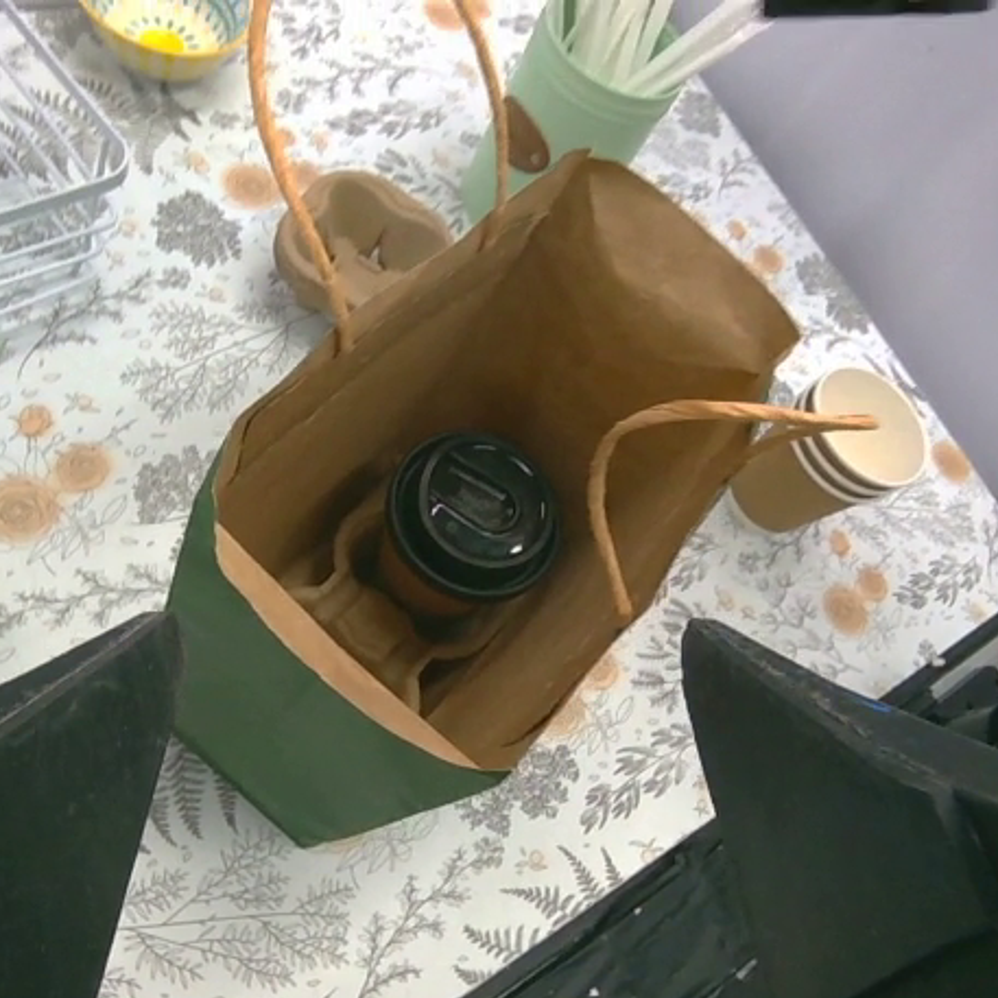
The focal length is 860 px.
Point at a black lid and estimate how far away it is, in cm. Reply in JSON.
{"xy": [470, 507], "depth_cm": 40.5}
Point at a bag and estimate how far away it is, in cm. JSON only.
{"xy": [588, 306], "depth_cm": 36.2}
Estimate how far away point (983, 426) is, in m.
0.77
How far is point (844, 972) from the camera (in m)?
0.09
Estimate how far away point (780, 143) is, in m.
0.84
